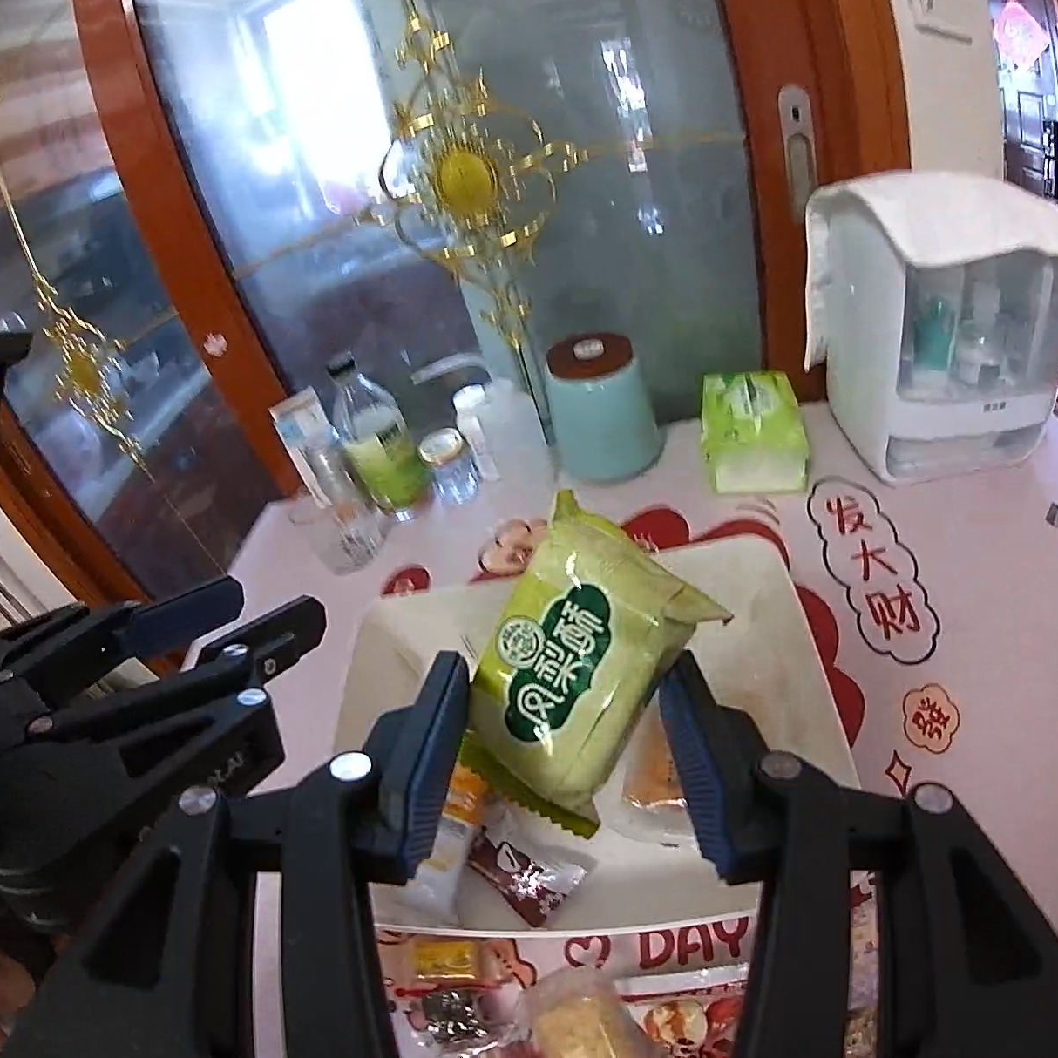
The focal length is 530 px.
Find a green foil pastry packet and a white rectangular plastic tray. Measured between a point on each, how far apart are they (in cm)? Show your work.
Green foil pastry packet: pixel (584, 675), depth ≈ 10.3 cm
White rectangular plastic tray: pixel (768, 634), depth ≈ 37.7 cm
Gap in the image plane ≈ 16.0 cm
Depth gap = 37.7 - 10.3 = 27.4 cm
Straight-line distance = sqrt(gap in the image plane^2 + depth gap^2) = sqrt(16.0^2 + 27.4^2) = 31.7 cm
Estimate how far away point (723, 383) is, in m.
0.547
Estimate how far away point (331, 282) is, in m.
0.517
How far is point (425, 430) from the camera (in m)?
0.651
